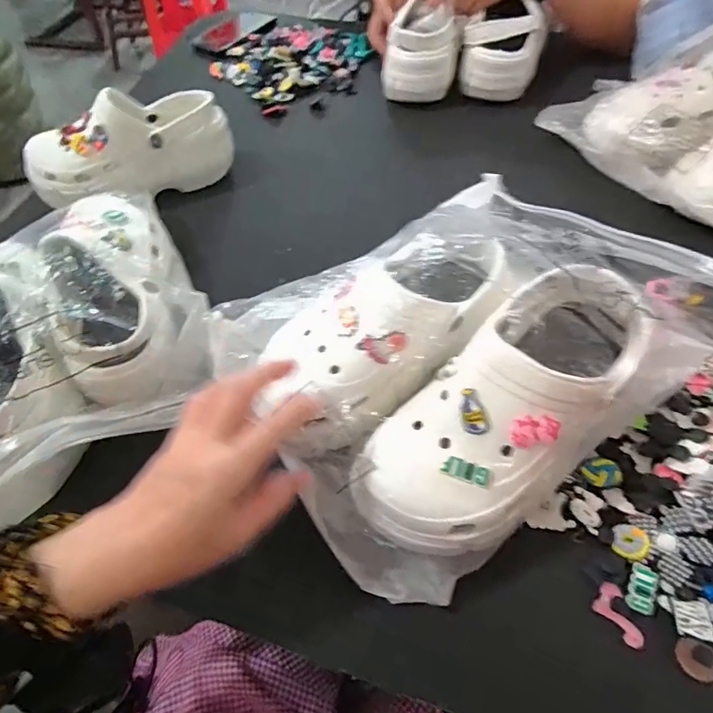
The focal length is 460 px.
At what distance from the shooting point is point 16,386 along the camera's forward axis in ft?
1.012

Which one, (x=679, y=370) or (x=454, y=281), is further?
(x=679, y=370)

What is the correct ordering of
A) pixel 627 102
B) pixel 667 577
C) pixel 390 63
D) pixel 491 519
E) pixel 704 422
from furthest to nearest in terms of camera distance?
pixel 390 63 > pixel 627 102 > pixel 704 422 > pixel 667 577 > pixel 491 519

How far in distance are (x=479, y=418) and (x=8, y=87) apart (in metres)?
2.076

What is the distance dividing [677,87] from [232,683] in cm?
82.2

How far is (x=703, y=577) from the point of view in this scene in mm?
347

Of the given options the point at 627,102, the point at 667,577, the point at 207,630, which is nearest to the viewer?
the point at 667,577

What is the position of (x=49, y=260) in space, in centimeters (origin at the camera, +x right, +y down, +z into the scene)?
(-25.2, -7.8, 34.5)

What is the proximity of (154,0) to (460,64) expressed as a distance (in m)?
2.247

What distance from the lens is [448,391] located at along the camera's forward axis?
0.317 metres

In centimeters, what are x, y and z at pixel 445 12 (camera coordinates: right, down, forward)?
(11.9, -48.9, 68.8)

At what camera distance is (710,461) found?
1.252ft

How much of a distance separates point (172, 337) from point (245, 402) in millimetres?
157

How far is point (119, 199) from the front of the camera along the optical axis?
46.0 centimetres

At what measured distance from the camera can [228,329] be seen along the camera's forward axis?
1.185 ft

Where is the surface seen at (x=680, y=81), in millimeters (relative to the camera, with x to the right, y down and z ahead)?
(361, -312, 586)

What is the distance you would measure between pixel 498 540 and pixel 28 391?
0.361 m

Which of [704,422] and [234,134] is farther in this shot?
[234,134]

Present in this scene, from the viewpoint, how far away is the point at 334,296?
36.7 cm

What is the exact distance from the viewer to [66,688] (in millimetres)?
531

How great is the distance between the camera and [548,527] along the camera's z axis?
0.361 metres

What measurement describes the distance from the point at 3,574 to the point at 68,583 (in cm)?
3.9

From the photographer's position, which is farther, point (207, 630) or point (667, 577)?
point (207, 630)
